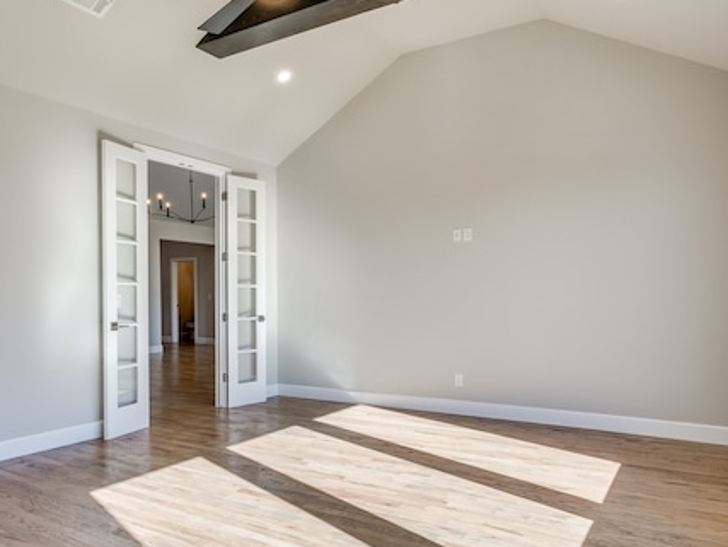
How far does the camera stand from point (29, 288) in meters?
4.21

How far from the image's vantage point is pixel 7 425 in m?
4.03

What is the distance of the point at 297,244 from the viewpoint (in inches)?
254

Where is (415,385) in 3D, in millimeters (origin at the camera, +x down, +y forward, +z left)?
(1229, 5618, -557)

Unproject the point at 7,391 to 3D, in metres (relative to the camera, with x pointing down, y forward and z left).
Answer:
(0.91, 4.05, 2.74)

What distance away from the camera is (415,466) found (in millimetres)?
3732

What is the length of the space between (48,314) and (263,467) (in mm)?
2206

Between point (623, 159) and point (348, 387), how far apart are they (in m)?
3.66

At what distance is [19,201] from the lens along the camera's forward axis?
418 centimetres

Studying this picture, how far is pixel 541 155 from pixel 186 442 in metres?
4.12

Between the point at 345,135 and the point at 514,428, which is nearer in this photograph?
the point at 514,428

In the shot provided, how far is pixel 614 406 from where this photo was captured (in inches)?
181

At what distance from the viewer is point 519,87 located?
5143 millimetres

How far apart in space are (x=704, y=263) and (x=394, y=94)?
11.4ft

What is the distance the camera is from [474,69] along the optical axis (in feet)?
17.7

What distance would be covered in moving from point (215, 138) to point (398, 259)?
7.65 feet

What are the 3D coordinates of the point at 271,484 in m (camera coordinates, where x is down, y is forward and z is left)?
(1.40, 3.39, 0.61)

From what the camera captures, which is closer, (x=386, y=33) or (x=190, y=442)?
(x=190, y=442)

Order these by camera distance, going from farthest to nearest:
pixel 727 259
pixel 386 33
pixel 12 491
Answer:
pixel 386 33, pixel 727 259, pixel 12 491

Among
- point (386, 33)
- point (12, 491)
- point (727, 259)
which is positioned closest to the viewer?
point (12, 491)

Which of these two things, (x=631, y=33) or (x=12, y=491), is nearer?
(x=12, y=491)

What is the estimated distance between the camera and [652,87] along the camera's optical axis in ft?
14.9

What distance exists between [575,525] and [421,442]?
1750 millimetres
